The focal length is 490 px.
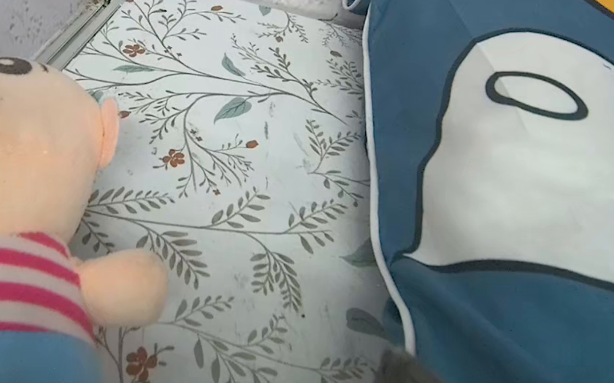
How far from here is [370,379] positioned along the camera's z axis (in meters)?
0.231

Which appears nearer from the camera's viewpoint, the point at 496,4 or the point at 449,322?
the point at 449,322

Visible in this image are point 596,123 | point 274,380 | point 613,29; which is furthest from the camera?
point 613,29

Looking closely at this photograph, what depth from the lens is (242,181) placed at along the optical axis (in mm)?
277

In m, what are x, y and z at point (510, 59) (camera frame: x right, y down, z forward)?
(0.094, -0.062, 0.268)

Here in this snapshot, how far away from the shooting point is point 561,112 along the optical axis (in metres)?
0.242

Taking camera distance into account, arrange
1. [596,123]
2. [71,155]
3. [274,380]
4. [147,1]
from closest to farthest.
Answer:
[71,155]
[274,380]
[596,123]
[147,1]

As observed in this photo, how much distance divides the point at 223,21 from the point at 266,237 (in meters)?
0.190

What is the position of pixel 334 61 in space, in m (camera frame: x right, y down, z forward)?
(0.018, -0.090, 0.372)

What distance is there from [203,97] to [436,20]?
0.149 metres

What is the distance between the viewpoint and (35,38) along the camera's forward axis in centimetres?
35.4

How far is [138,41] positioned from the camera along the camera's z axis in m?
0.333

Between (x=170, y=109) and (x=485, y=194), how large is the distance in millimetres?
175

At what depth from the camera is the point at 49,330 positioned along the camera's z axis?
0.142 meters

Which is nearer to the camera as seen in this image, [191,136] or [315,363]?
[315,363]

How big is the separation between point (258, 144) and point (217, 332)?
11.2 centimetres

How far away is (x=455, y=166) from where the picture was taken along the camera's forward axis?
24.4 cm

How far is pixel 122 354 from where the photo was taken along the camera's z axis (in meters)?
0.205

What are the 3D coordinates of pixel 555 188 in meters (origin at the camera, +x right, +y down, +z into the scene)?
(0.086, -0.004, 0.217)

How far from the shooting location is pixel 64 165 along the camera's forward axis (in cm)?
17.0

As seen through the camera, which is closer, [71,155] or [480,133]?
[71,155]

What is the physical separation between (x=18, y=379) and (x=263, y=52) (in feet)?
0.900

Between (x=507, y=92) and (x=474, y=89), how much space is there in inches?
0.66
